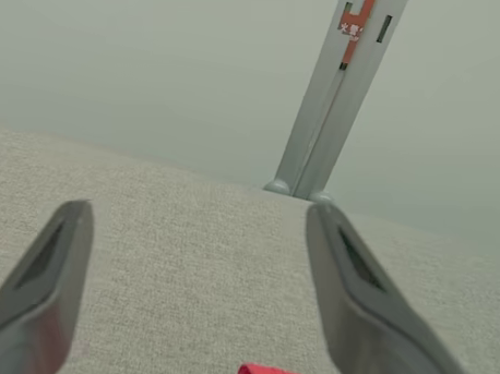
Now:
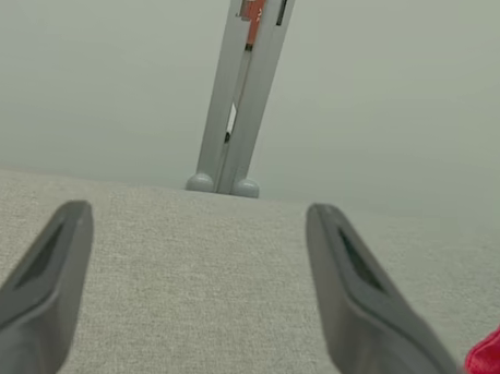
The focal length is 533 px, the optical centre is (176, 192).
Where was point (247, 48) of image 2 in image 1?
[342, 65]
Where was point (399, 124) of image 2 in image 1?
[489, 156]
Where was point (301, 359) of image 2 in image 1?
hidden
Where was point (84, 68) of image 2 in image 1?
[181, 64]
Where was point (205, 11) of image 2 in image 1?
[308, 21]
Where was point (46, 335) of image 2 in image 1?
on the gripper
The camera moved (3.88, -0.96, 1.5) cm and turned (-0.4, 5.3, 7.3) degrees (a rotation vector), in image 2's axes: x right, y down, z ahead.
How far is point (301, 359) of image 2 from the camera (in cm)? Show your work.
In image 1: hidden, so can't triangulate
Depth by eye ≈ 28.2 cm
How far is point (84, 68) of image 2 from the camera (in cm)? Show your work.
In image 1: (181, 64)
Lens distortion: small
Without the rotation = (181, 64) rotated by (0.4, -5.3, -7.3) degrees = (115, 63)
Shift in x = 115 - 84 = 31 px
Pixels from centre = 115 - 176 = -61 px
Depth = (focal length · move right - pixels from centre · move ahead) / shift = (533 · 3.88 - (-61) · 1.5) / 31 = (2068.04 - (-91.5)) / 31 = 2159.54 / 31 = 69.7 cm
